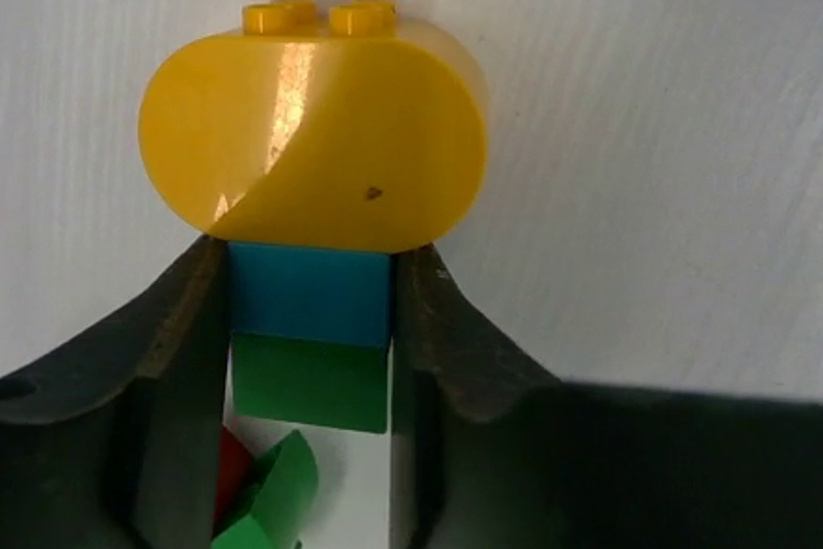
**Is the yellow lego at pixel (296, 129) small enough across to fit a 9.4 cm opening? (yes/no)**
yes

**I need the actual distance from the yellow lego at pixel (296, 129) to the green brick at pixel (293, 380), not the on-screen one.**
5.1 cm

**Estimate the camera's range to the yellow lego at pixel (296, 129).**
12.2 cm

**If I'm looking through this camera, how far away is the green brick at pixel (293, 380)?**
14.1 cm

